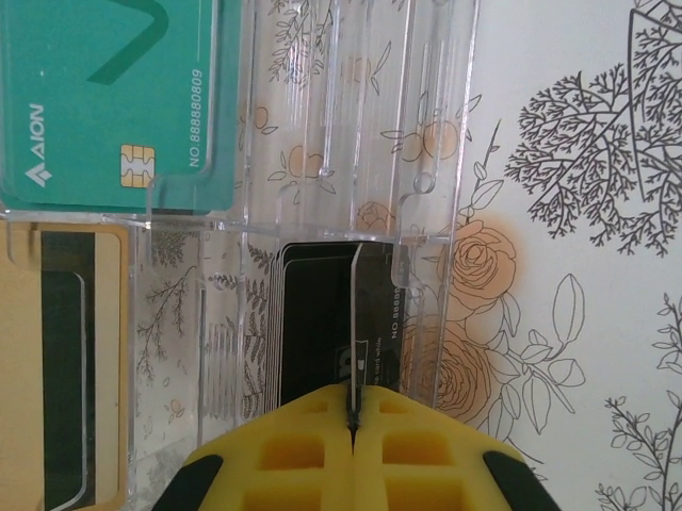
**Question:** Compute the norm of the vector from the tan card located at (64, 373) to the black card located at (373, 341). Use centimetres.
**Answer:** approx. 9.2 centimetres

**Question:** Compute the norm of the vector from the point at (323, 415) to the green card located at (118, 96). Use centimetres.
**Answer:** approx. 9.4 centimetres

**Question:** Compute the norm of the vector from the point at (107, 405) to the point at (263, 114). Use centimetres.
**Answer:** approx. 12.6 centimetres

